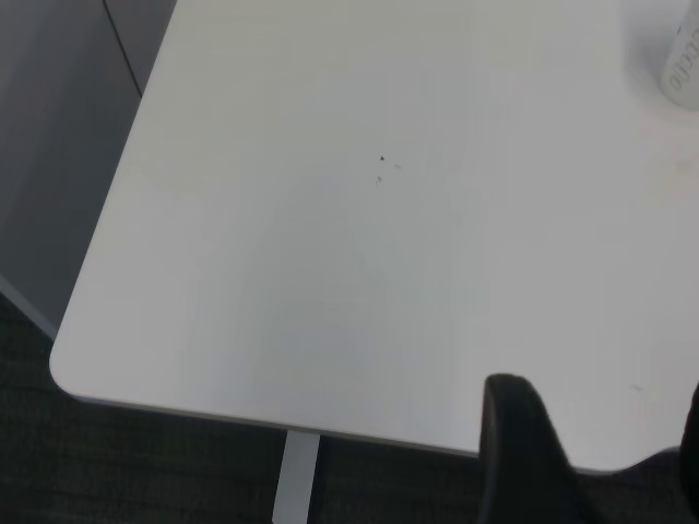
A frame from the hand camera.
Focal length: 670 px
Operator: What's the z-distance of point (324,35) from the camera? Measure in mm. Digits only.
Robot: 634
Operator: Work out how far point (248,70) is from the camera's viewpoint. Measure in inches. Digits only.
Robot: 24.3
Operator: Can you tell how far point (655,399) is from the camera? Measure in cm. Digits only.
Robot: 47.5
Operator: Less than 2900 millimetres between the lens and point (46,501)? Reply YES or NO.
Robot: YES.
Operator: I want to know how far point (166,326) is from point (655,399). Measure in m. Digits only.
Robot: 0.357
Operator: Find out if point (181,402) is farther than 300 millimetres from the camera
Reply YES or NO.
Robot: YES.
